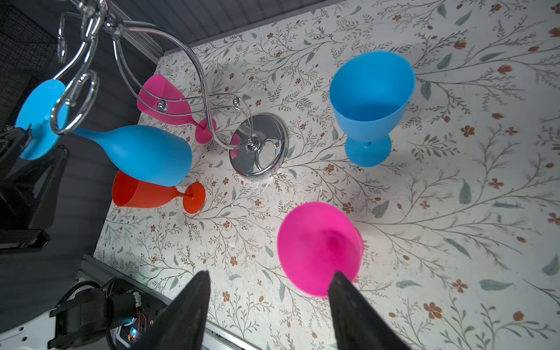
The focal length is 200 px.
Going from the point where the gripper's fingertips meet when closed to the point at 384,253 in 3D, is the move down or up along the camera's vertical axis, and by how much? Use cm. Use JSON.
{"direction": "down", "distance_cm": 6.8}

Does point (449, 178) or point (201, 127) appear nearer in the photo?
point (449, 178)

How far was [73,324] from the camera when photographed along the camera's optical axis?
360mm

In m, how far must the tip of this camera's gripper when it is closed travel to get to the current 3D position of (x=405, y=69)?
0.24

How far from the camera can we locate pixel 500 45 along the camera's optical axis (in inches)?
12.21

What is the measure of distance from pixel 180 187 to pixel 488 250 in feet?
1.98

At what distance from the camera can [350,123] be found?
0.22m

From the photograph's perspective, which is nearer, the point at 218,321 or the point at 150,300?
the point at 218,321

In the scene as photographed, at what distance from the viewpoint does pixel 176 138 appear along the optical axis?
1.016 feet

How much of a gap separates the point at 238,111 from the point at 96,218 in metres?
0.61

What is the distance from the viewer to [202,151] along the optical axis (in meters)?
0.53

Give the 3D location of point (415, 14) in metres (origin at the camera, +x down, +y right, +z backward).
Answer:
(-0.286, 0.281, -0.382)

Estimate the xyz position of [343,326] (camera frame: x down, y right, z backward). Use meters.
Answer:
(0.059, 0.030, -0.080)

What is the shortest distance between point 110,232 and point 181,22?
0.68m

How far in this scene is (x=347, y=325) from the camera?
3.06 inches

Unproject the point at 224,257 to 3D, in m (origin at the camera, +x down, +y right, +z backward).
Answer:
(0.172, -0.101, -0.421)

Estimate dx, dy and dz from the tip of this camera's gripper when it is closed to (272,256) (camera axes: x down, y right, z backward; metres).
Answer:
(0.102, 0.002, -0.283)

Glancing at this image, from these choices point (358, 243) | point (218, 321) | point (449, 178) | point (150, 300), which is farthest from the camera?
point (150, 300)

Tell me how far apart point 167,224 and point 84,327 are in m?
0.22

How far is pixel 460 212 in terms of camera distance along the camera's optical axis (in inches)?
11.00

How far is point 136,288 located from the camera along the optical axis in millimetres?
497

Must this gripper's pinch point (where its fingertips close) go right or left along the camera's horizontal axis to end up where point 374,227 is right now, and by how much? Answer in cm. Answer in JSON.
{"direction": "right", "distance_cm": 16.8}

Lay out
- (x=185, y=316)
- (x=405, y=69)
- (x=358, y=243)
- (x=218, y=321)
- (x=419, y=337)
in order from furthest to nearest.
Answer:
(x=218, y=321)
(x=419, y=337)
(x=405, y=69)
(x=358, y=243)
(x=185, y=316)

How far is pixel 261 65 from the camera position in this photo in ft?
1.71

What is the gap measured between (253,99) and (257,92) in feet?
0.06

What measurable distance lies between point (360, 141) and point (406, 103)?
0.07m

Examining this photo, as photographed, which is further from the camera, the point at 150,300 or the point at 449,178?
the point at 150,300
